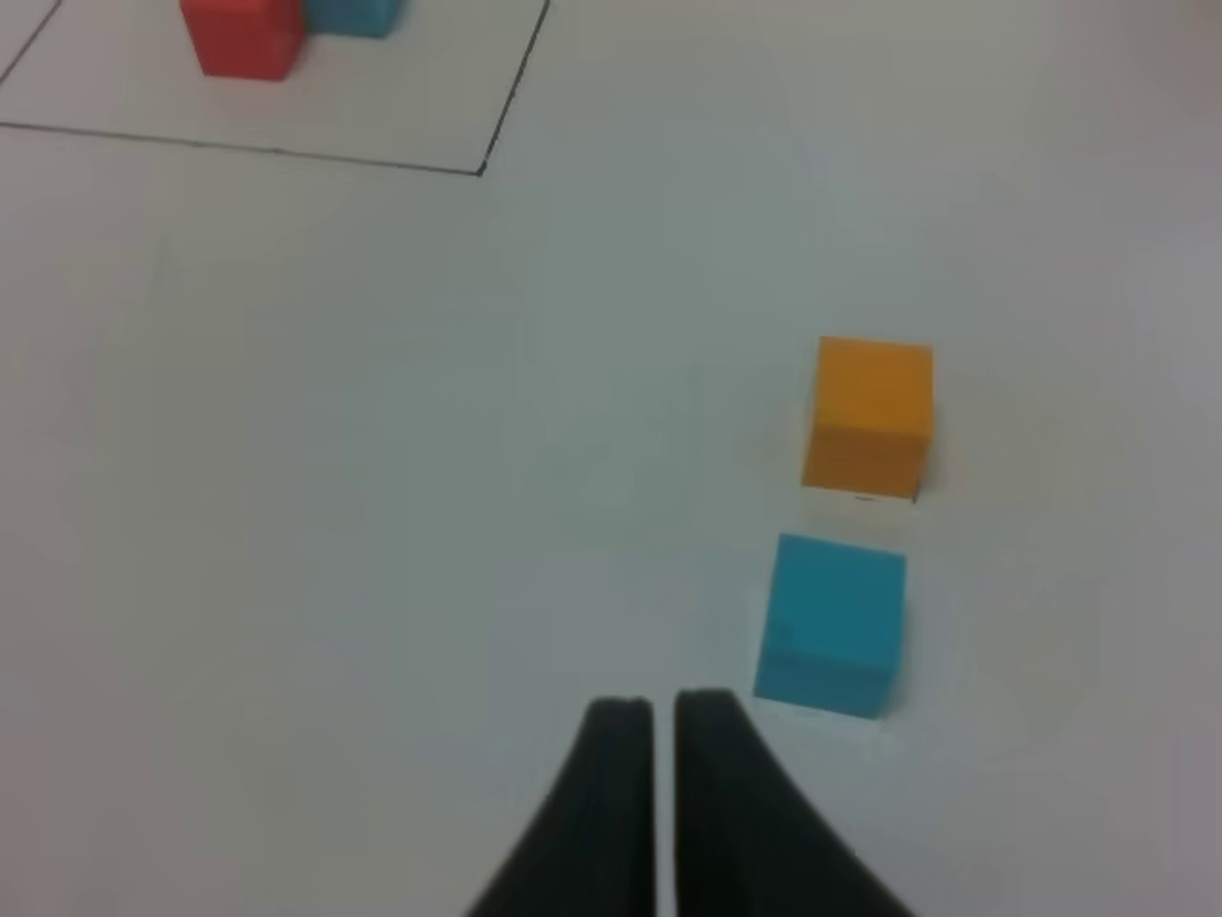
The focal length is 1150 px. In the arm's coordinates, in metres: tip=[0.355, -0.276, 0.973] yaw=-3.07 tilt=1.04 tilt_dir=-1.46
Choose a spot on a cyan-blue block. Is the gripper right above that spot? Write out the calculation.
Cyan-blue block: at (833, 631)
Where the gripper would land: below the picture
Offset right in the picture: about 0.051 m
Offset up in the picture: about 0.124 m
Picture right, in the arm's axes = (cos(yaw), sin(yaw)) = (cos(-3.07), sin(-3.07)) = (-0.997, -0.072)
Picture up, in the arm's axes = (-sin(yaw), cos(yaw)) = (0.072, -0.997)
Move = offset right * picture right + offset up * picture up = 0.051 * (-0.997, -0.072) + 0.124 * (0.072, -0.997) = (-0.042, -0.127) m
New position = tip + move = (0.355, -0.276) + (-0.042, -0.127) = (0.313, -0.403) m
Length of the move = sqrt((-0.042)^2 + (-0.127)^2) = 0.134 m
Lined up (within 0.02 m)? 0.134 >= 0.02, so no
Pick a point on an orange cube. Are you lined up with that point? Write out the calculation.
Orange cube: at (871, 430)
Where the gripper would land: below the picture
Offset right in the picture: about 0.072 m
Offset up in the picture: about 0.199 m
Picture right, in the arm's axes = (cos(yaw), sin(yaw)) = (cos(-3.07), sin(-3.07)) = (-0.997, -0.072)
Picture up, in the arm's axes = (-sin(yaw), cos(yaw)) = (0.072, -0.997)
Move = offset right * picture right + offset up * picture up = 0.072 * (-0.997, -0.072) + 0.199 * (0.072, -0.997) = (-0.057, -0.204) m
New position = tip + move = (0.355, -0.276) + (-0.057, -0.204) = (0.298, -0.480) m
Length of the move = sqrt((-0.057)^2 + (-0.204)^2) = 0.212 m
Lined up (within 0.02 m)? 0.212 >= 0.02, so no
